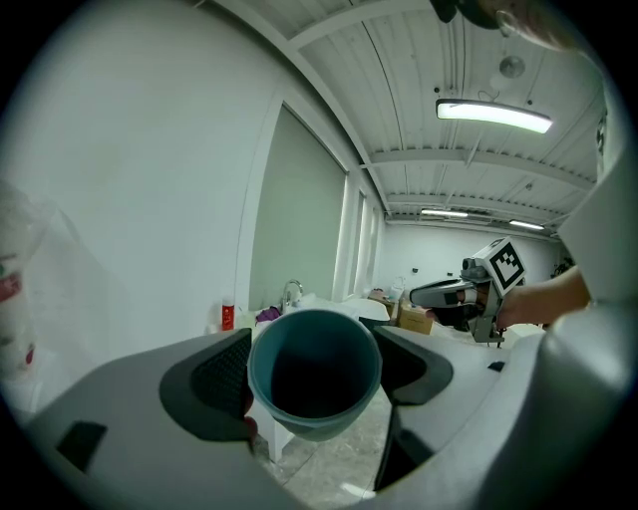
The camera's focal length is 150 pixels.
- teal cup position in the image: (316,372)
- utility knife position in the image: Utility knife not visible
